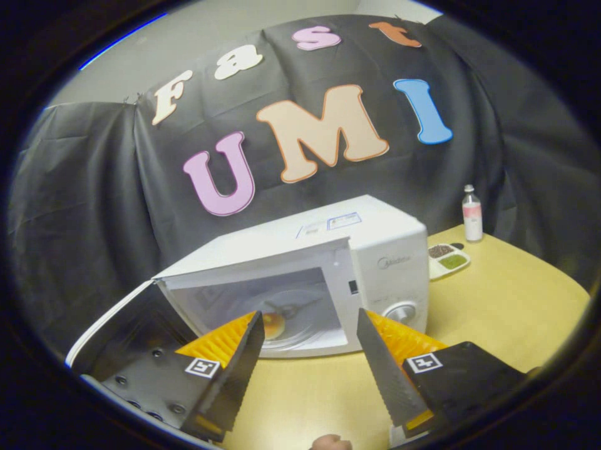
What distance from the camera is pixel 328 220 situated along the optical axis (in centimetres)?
32.1

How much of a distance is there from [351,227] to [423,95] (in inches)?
27.23

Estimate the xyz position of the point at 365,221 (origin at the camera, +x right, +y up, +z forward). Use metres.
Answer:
(0.084, 0.005, 0.251)

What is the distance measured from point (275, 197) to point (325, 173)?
0.180 m

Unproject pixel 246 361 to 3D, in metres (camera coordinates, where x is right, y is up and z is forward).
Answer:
(-0.032, -0.088, 0.086)

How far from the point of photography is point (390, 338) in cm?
9.2

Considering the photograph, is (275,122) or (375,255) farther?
(275,122)

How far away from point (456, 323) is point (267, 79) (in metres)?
0.952

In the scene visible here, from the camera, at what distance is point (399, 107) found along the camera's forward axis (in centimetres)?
50.3

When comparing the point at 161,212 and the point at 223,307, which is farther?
the point at 161,212

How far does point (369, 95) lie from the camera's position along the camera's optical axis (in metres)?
0.506

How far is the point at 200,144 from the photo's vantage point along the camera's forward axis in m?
0.622

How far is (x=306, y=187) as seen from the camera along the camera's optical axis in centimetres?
61.7

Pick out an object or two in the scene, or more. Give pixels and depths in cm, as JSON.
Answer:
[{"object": "doughnut", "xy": [274, 325], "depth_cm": 35.2}, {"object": "microwave", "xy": [307, 281], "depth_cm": 48.7}]

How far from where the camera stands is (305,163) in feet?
1.961

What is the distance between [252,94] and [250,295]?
29.24 inches

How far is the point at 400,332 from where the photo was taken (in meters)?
0.095

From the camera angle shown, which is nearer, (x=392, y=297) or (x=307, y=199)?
(x=392, y=297)
